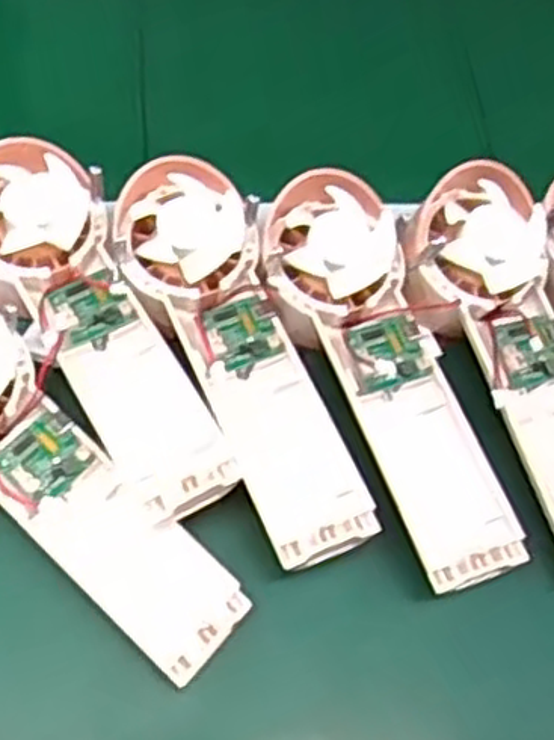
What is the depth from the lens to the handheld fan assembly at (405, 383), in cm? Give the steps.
Edges: (297, 176), (477, 585)
True size across the line of sight: about 18.7 cm
Size in the image = sqrt((477 - 297)^2 + (585 - 176)^2) = 447 px
Focal length: about 940 px
Distance = focal length * true size / size in the image = 940 * 18.7 / 447 = 39.3 cm
